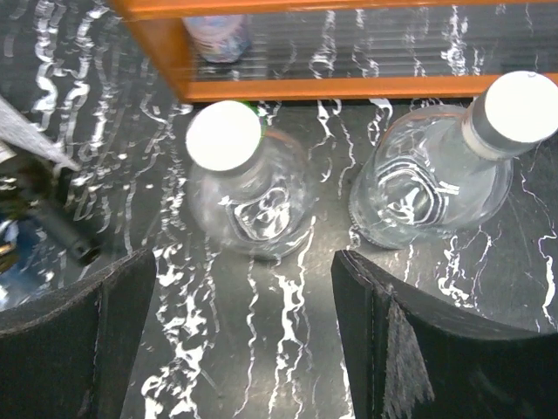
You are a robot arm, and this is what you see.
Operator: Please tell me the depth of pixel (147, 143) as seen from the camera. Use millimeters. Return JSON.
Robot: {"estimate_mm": 421}
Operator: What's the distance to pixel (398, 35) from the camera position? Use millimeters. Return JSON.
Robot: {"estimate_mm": 426}
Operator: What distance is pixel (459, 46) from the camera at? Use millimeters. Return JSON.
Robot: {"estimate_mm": 420}
